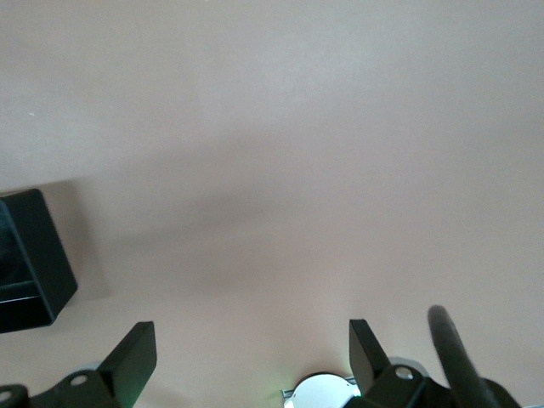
Which object has the greater depth, point (71, 240) or point (350, 39)? Reply in plain English. Answer: Checking point (71, 240) against point (350, 39), the farther from the camera turns out to be point (71, 240).
Q: distance between point (27, 358) and point (71, 240)? I need it in inches. Reply in plain English. Answer: Point (71, 240) lies at a distance from point (27, 358) of about 13 in.
Roughly how far is point (297, 232) from point (457, 227) in the actual scene? I need it in inches. Reply in plain English. Answer: From point (297, 232) to point (457, 227) it is 13 in.
Which is farther out, point (457, 227) or point (47, 69)? Reply in plain English. Answer: Measured from the camera, the farther of point (457, 227) and point (47, 69) is point (457, 227).
Tell me how far it is between point (350, 39) and point (22, 81). I need it in inches. Reply in plain English. Answer: The Euclidean distance from point (350, 39) to point (22, 81) measures 22 in.
Point (27, 358) nearer to the lens than point (22, 81)? Answer yes or no. Answer: No
